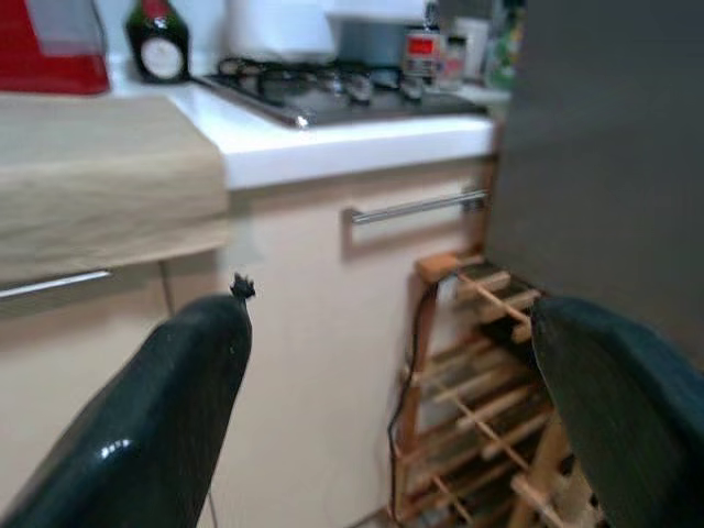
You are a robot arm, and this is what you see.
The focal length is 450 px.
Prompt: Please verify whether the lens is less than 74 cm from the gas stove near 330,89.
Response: yes

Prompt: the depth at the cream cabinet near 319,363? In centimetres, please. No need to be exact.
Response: Maybe 55 cm.

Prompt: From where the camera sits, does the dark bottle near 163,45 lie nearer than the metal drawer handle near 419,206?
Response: no

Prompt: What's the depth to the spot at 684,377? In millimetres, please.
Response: Looks like 63 mm.

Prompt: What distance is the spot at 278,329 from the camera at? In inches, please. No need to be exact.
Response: Somewhere near 19 in.

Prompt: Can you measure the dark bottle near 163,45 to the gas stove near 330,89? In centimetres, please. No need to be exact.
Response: Looks like 31 cm.

